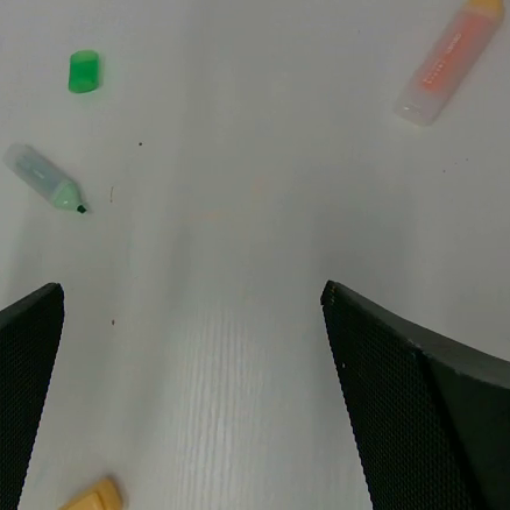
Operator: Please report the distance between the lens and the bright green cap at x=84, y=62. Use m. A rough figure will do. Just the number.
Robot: 0.38
